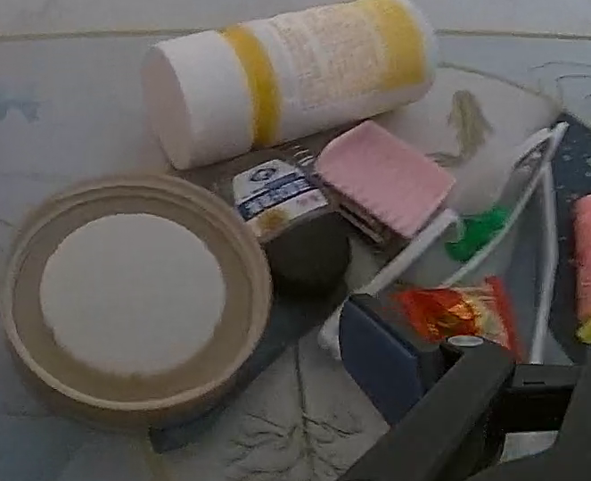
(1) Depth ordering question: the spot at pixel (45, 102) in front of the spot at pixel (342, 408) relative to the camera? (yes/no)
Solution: no
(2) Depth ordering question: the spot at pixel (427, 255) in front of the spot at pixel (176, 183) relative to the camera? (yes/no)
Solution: no
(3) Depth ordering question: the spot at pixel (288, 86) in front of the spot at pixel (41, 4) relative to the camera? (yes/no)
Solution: yes
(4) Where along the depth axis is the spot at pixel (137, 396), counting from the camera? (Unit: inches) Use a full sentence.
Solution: Measured from the camera, the spot at pixel (137, 396) is 6.6 in away.
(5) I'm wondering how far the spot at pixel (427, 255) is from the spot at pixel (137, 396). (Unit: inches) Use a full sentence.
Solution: The actual distance between the spot at pixel (137, 396) and the spot at pixel (427, 255) is close to 4.5 in.
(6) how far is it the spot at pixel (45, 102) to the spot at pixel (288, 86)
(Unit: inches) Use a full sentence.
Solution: From the spot at pixel (45, 102) to the spot at pixel (288, 86) it is 3.8 in.
